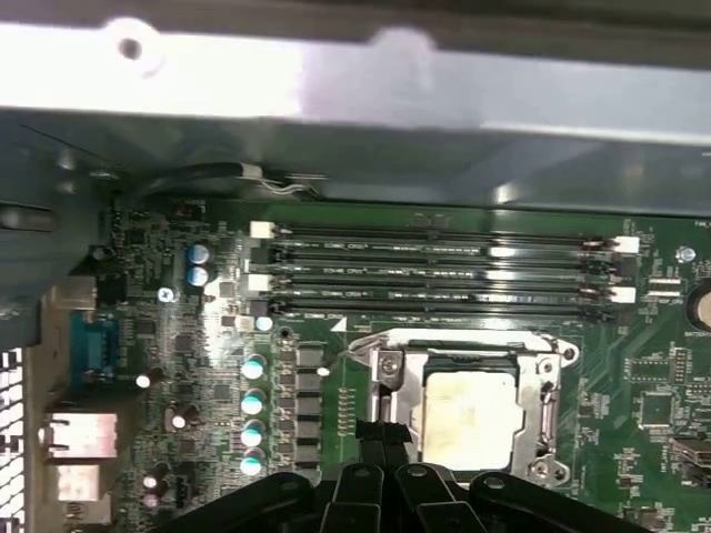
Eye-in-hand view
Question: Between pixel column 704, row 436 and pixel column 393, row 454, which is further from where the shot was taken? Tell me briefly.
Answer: The more distant is pixel column 704, row 436.

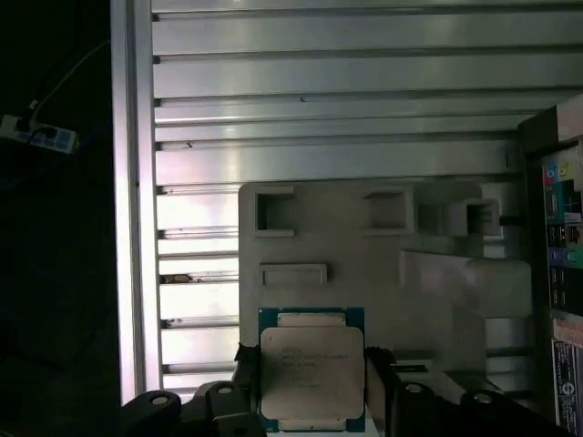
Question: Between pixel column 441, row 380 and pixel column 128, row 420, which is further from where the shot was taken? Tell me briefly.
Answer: The more distant is pixel column 441, row 380.

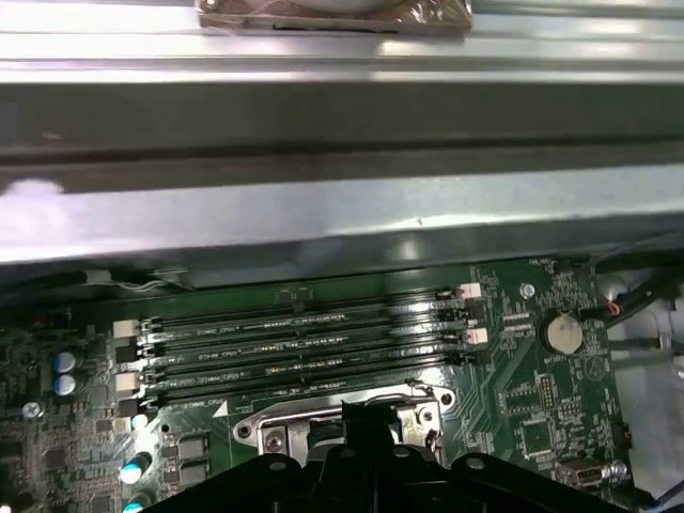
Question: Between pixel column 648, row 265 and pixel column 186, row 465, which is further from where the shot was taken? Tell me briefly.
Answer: The more distant is pixel column 648, row 265.

